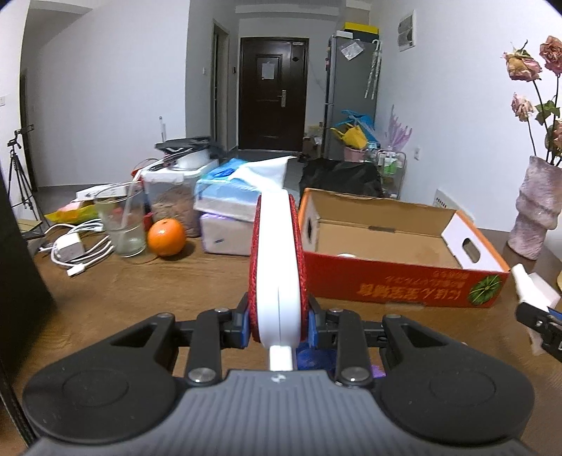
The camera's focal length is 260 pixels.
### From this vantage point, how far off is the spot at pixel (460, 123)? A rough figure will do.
1.1 metres.

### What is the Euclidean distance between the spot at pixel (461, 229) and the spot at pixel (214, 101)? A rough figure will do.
3.7 metres.

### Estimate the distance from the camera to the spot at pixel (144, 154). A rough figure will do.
2.5 metres.

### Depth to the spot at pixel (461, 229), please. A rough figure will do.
0.4 metres.

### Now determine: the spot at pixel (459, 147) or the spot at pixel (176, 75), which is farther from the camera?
The spot at pixel (176, 75).

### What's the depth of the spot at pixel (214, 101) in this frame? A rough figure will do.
3.3 metres.

